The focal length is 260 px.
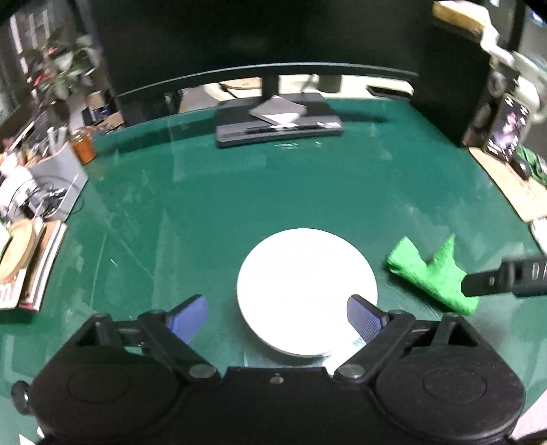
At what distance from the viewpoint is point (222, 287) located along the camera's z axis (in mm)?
266

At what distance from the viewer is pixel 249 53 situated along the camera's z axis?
32.0 cm

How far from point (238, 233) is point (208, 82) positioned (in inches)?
10.13

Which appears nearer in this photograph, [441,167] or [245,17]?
[245,17]

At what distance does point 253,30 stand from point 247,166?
0.726ft

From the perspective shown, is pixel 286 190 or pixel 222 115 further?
pixel 222 115

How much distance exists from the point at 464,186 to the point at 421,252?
0.204 meters

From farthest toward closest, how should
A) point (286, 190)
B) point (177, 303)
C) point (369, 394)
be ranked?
point (286, 190) > point (177, 303) > point (369, 394)

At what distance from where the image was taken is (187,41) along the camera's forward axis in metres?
0.282

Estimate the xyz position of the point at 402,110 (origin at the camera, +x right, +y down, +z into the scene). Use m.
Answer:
(0.312, -0.312, 0.520)

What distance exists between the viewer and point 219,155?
40.1 cm

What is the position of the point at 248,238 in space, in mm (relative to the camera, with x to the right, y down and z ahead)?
(-34, 3, 302)

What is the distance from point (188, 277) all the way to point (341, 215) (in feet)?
0.667

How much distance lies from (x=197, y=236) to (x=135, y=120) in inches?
72.05

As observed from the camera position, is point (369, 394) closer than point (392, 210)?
Yes

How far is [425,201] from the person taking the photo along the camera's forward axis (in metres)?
0.338

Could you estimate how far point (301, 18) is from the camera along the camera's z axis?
27.7cm

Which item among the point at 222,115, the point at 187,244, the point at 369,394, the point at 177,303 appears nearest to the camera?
the point at 369,394

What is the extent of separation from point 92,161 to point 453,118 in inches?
31.26

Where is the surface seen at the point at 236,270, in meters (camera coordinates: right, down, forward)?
(-0.045, 0.038, 0.277)

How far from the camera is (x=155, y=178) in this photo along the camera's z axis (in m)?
0.374

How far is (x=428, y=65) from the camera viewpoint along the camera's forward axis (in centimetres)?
42.2

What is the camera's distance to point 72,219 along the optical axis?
0.329 m
